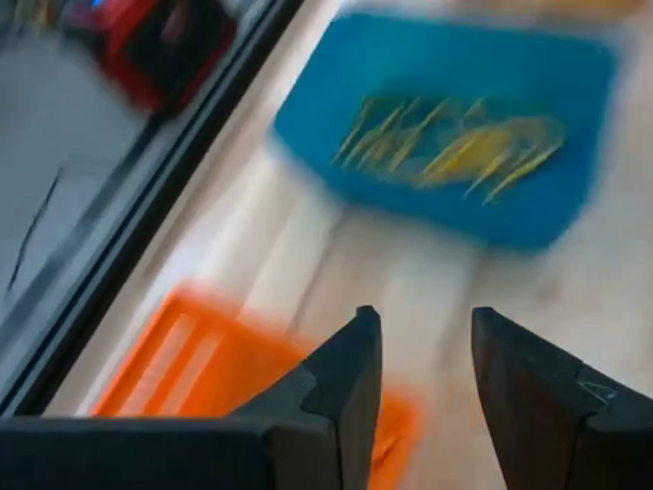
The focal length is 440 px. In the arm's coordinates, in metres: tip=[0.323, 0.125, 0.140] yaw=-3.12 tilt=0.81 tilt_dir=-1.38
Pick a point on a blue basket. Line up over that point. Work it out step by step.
Blue basket: at (381, 55)
Spot straight below the gripper: (456, 398)
Error right in the picture ≈ -0.036 m
Error up in the picture ≈ 0.238 m
Picture right, in the arm's axes = (cos(yaw), sin(yaw)) = (cos(-3.12), sin(-3.12)) = (-1.000, -0.022)
Picture up, in the arm's axes = (-sin(yaw), cos(yaw)) = (0.022, -1.000)
Move = error right × picture right + error up × picture up = -0.036 × (-1.000, -0.022) + 0.238 × (0.022, -1.000) = (0.041, -0.237) m
Target = tip + move = (0.323, 0.125) + (0.041, -0.237) = (0.364, -0.112) m
Distance to move = √(0.041² + (-0.237)²) = 0.241 m
Lined up before the move (within 0.02 m)? 0.241 ≥ 0.02, so no
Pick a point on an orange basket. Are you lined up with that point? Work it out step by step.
Orange basket: at (210, 358)
Spot straight below the gripper: (456, 398)
Error right in the picture ≈ -0.149 m
Error up in the picture ≈ 0.026 m
Picture right, in the arm's axes = (cos(yaw), sin(yaw)) = (cos(-3.12), sin(-3.12)) = (-1.000, -0.022)
Picture up, in the arm's axes = (-sin(yaw), cos(yaw)) = (0.022, -1.000)
Move = error right × picture right + error up × picture up = -0.149 × (-1.000, -0.022) + 0.026 × (0.022, -1.000) = (0.150, -0.023) m
Target = tip + move = (0.323, 0.125) + (0.150, -0.023) = (0.473, 0.102) m
Distance to move = √(0.150² + (-0.023)²) = 0.152 m
Lined up (within 0.02 m)? 0.152 ≥ 0.02, so no
